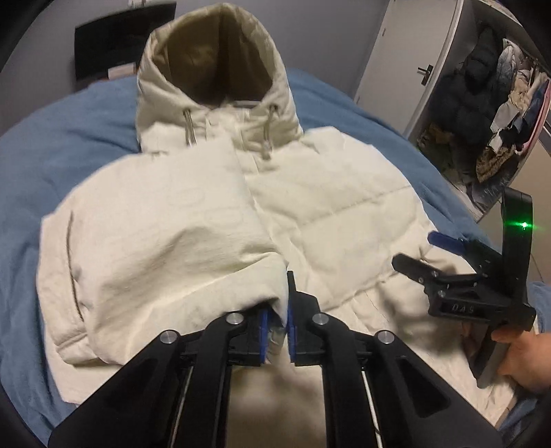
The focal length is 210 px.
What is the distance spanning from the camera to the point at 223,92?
364mm

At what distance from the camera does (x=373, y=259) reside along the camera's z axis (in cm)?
21.9

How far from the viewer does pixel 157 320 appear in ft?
0.335

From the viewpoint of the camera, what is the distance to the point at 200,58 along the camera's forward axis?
0.275m

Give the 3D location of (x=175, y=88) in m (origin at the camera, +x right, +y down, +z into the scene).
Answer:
(-0.144, -0.196, 0.233)

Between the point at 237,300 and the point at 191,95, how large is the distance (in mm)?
403

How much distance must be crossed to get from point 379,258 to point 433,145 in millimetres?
1587

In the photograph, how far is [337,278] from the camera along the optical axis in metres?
0.196

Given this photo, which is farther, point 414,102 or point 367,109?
point 367,109

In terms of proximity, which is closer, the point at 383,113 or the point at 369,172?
the point at 369,172

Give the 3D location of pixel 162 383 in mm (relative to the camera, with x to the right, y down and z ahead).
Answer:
(-32, 45, 41)

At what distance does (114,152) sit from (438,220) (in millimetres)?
621

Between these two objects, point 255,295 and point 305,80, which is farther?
point 305,80

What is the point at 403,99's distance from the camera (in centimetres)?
156.3

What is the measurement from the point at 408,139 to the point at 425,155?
0.192 metres

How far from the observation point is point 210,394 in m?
0.041

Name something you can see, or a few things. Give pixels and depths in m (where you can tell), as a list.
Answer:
- blue blanket (52, 165)
- cream hooded puffer jacket (327, 207): 0.244 m
- white door (413, 52)

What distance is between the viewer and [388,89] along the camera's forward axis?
5.469 ft
